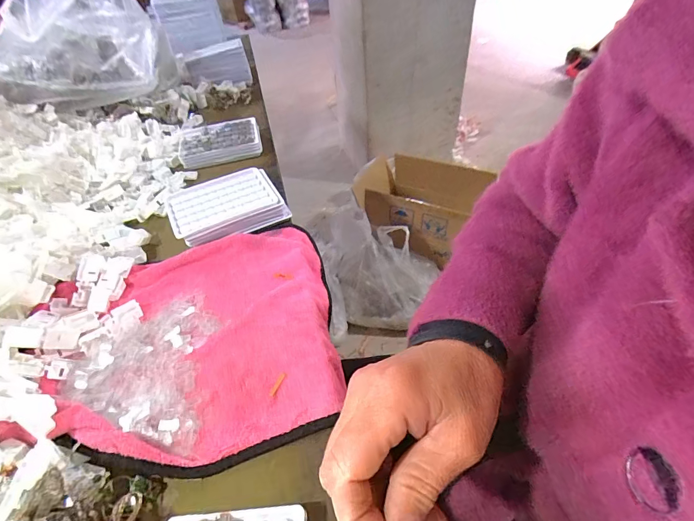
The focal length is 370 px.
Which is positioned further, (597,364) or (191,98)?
(191,98)

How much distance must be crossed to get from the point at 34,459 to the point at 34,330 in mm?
123

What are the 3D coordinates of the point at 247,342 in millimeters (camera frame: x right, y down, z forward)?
(-97, 80, 361)

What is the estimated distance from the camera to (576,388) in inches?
8.22

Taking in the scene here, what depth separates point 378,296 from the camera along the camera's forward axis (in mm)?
1162

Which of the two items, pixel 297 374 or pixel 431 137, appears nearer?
pixel 297 374

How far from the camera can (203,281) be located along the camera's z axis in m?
0.421

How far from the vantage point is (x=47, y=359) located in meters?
0.344

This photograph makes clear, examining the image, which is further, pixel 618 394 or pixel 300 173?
pixel 300 173

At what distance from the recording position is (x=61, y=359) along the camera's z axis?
0.346m

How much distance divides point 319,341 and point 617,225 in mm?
254

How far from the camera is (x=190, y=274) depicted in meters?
0.428

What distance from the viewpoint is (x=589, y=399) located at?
0.672 feet

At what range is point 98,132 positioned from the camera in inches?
22.62

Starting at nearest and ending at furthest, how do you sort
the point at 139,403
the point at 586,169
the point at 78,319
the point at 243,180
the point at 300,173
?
the point at 586,169
the point at 139,403
the point at 78,319
the point at 243,180
the point at 300,173

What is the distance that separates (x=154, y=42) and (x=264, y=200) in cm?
34.1

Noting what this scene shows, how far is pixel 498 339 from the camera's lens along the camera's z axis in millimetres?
226

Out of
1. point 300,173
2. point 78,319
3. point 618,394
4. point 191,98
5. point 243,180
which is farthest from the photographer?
point 300,173

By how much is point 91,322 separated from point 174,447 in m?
0.171

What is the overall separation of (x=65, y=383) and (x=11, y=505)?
10.7cm

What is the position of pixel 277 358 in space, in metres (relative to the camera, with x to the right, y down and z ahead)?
(-0.065, 0.092, 0.347)

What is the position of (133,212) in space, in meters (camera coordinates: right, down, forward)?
(-0.289, -0.065, 0.503)

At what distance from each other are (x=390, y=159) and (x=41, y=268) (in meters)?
1.354
